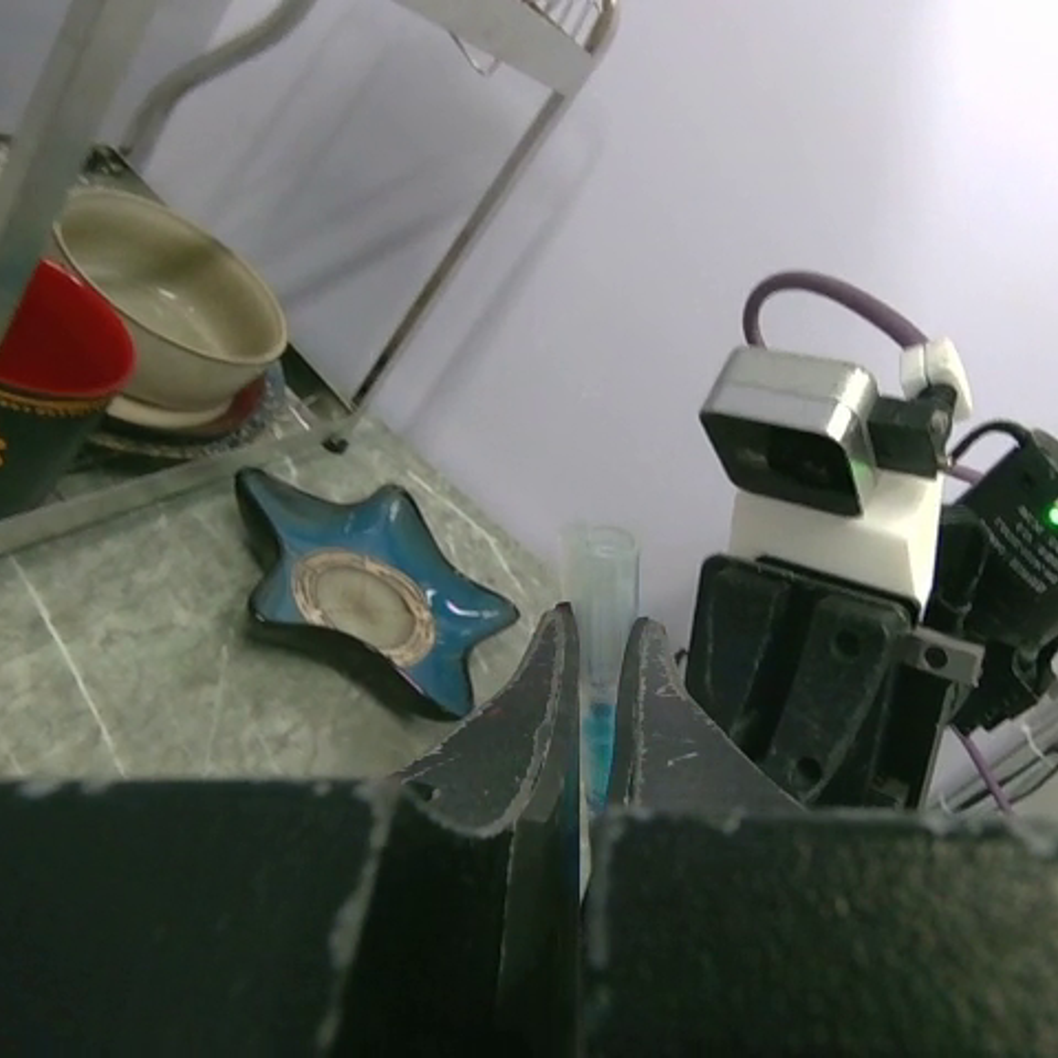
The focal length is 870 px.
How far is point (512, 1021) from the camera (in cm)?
6.6
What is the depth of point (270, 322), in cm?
58.7
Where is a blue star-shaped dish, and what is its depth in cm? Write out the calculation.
Position in the image: (360, 589)
Endpoints: (240, 508), (474, 644)
Size in pixels = √((474 - 240)² + (644 - 508)²) = 271 px
Physical size ≈ 17.8 cm
Depth = focal length · physical size / size in pixels = 870 · 17.8 / 271 = 57.1 cm
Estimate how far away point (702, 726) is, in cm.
9.6
